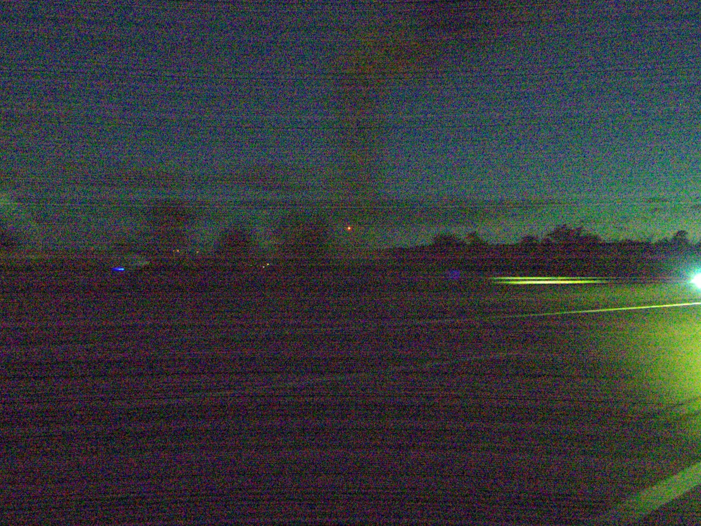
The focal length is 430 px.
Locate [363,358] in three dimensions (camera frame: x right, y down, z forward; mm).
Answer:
(204, 1467, 6910)

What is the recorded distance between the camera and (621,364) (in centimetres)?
722

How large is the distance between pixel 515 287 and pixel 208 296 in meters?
11.0

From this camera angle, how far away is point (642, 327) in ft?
38.6

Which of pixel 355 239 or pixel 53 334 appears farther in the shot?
pixel 355 239

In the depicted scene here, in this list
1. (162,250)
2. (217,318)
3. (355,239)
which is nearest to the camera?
(217,318)

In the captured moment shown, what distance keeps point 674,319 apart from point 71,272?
16871mm

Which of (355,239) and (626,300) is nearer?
(355,239)

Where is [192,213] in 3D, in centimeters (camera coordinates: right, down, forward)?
(-1295, -391, 3453)

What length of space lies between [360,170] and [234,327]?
6233 millimetres

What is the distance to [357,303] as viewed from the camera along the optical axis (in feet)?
38.9

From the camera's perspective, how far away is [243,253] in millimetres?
35522

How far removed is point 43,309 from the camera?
25.7ft

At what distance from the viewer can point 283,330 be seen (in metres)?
9.43

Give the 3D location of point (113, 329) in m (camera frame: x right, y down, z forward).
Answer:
(-4.73, 1.27, 8.35)

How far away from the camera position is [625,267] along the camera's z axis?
222 ft

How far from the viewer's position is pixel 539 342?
29.3 ft

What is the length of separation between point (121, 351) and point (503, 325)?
8892mm

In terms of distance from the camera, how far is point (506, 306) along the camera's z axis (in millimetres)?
15223

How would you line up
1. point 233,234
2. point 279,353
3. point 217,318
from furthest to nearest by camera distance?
point 233,234 > point 217,318 > point 279,353

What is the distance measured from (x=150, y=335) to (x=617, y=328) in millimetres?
11141

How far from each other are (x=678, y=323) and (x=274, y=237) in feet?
100

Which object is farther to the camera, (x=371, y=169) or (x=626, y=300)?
(x=626, y=300)
